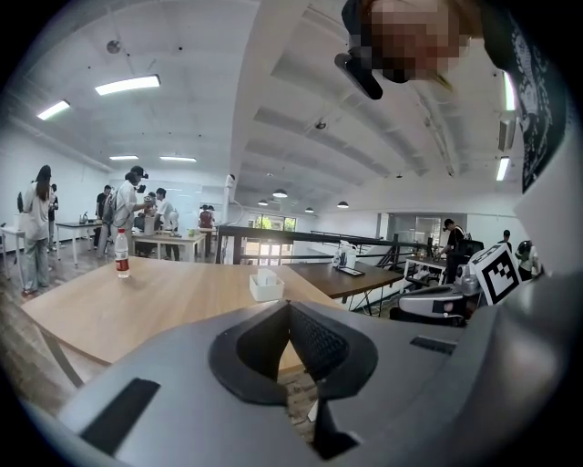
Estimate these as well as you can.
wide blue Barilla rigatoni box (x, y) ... no wide blue Barilla rigatoni box in view
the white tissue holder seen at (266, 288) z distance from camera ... 50 centimetres
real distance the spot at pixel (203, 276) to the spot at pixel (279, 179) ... 593 centimetres
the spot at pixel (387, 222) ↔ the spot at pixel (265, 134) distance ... 540 centimetres
